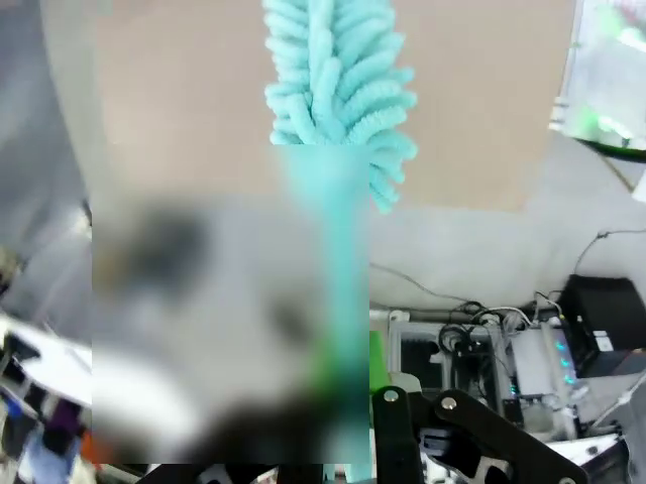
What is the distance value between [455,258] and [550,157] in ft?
2.101

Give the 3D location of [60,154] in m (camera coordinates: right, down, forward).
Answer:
(-1.470, -0.515, 1.593)

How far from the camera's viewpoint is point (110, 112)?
43.5 cm

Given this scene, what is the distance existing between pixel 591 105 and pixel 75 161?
2.143m

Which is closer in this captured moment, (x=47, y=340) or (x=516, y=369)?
(x=47, y=340)

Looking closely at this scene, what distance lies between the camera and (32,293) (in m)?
2.560

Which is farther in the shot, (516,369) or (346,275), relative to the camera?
(516,369)

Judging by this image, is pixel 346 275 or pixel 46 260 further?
pixel 46 260

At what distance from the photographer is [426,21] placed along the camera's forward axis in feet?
1.067

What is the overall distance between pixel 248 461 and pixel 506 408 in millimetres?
1722

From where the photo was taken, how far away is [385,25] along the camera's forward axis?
0.402 ft

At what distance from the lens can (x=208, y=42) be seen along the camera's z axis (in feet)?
1.198

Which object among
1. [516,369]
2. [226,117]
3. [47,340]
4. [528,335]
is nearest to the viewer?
[226,117]

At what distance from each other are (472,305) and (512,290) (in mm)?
226

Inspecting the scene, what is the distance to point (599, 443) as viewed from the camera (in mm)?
1254

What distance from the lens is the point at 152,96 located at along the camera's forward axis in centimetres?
41.6

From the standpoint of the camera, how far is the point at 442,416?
0.093 metres

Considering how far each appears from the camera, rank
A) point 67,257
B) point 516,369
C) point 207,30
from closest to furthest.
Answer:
1. point 207,30
2. point 516,369
3. point 67,257

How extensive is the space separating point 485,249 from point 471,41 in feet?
4.570

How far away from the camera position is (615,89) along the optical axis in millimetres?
357

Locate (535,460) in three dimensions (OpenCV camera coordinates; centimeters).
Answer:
(5.2, 5.3, 7.1)

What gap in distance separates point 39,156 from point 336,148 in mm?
2303

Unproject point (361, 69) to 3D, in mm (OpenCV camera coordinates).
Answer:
(13, -66, 123)
